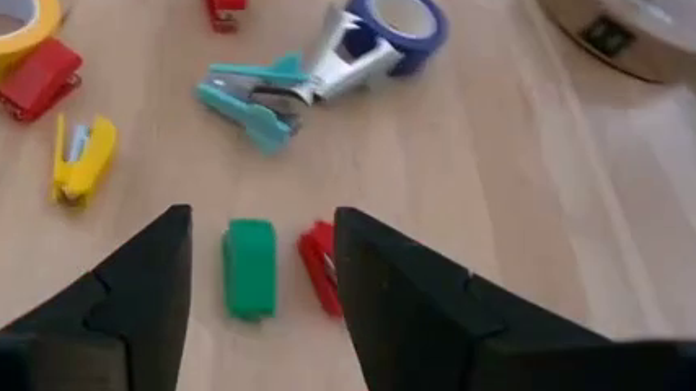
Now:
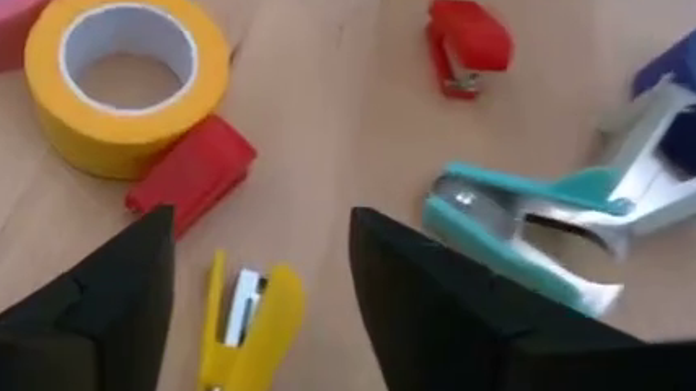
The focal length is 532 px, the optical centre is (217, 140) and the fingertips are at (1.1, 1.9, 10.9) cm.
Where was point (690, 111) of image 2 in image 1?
[356, 27]
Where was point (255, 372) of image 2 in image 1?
[86, 172]
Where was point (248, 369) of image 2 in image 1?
[82, 171]
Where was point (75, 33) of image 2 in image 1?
out of view
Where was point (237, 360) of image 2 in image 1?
[75, 168]
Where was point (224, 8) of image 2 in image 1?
out of view
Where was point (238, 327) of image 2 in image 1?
[76, 153]
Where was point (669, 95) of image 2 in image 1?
[338, 15]
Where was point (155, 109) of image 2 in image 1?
[11, 35]
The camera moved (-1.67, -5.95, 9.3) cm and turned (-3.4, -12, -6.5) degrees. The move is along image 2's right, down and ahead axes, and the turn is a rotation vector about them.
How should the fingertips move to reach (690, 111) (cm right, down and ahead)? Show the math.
Match in image 1: (356, 27)
Lens distortion: small
Corrected for the turn = (356, 27) rotated by (3.4, 12, 6.5) degrees = (502, 7)
Disparity in x = 502 - 690 = -188 px
Pixels from centre = 502 - 217 = 285 px
Depth = (focal length · move right - pixels from centre · move ahead) / disparity = (532 · (-1.67) - 285 · 9.3) / (-188) = (-888.44 - 2650.5) / (-188) = -3538.94 / (-188) = 18.8 cm
Right of the camera ≈ 16.9 cm
Down from the camera ≈ -1.0 cm
From the fingertips = (right, down, depth) - fingertips = (16.9, -1.0, 18.8) - (1.1, 1.9, 10.9) = (15.8, -2.9, 7.9) cm
Between the fingers? no
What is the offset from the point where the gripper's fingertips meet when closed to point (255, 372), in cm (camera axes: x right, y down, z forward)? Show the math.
Match in image 1: (86, 172)
Lens distortion: small
Corrected for the turn = (86, 172) rotated by (3.4, 12, 6.5) degrees = (199, 132)
Disparity in y = 132 - 372 = -240 px
Pixels from centre = 132 - 140 = -8 px
Depth = (focal length · move down - pixels from centre · move ahead) / disparity = (532 · (-5.95) - (-8) · 9.3) / (-240) = (-3165.4 - (-74.4)) / (-240) = -3091 / (-240) = 12.9 cm
Right of the camera = (x - centre x) · depth / focal length = (255 - 217) · 12.9 / 532 = 0.9 cm
Down from the camera = (y - centre y) · depth / focal length = (372 - 140) · 12.9 / 532 = 5.6 cm
From the fingertips = (right, down, depth) - fingertips = (0.9, 5.6, 12.9) - (1.1, 1.9, 10.9) = (-0.2, 3.7, 2.0) cm
Between the fingers? no
